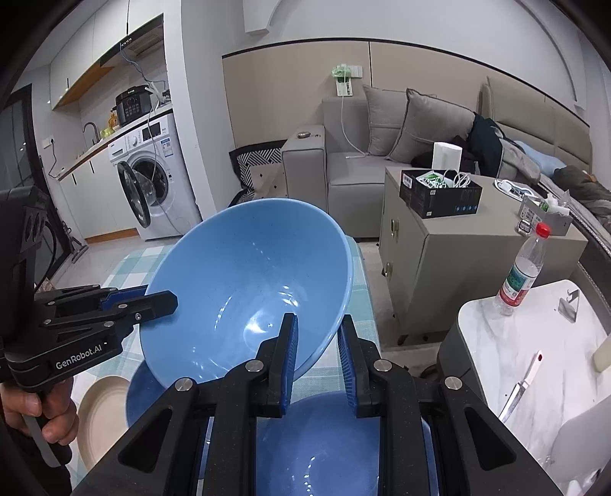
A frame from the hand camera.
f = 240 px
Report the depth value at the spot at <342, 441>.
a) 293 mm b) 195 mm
b) 195 mm
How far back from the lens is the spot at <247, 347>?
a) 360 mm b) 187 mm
b) 187 mm
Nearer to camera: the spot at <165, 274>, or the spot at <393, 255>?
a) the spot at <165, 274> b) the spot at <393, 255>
a) the spot at <165, 274>
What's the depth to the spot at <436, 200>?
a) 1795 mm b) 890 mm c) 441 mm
c) 441 mm
